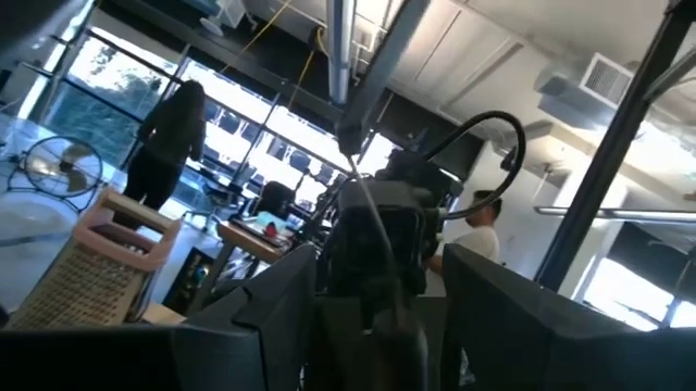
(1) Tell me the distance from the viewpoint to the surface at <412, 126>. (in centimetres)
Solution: Somewhere near 454.6 centimetres.
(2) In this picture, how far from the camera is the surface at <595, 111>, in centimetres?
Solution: Approximately 265.8 centimetres.
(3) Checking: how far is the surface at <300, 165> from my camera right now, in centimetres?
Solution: The depth is 449.2 centimetres.
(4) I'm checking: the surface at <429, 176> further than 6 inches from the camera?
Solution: Yep.
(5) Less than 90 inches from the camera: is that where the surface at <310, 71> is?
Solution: Nope.
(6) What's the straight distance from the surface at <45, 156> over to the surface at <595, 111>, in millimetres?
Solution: Straight line: 4560 millimetres.
